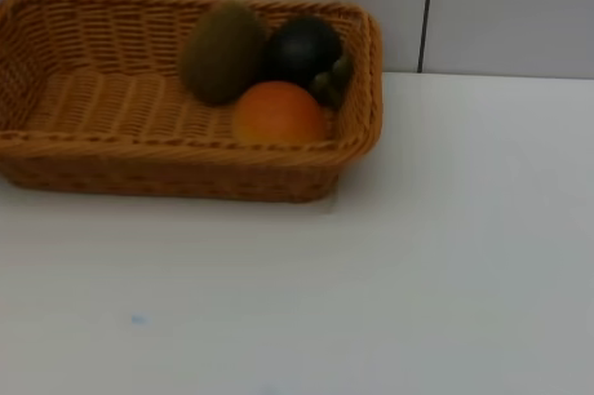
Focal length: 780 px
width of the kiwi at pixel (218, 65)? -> 2.5 inches.
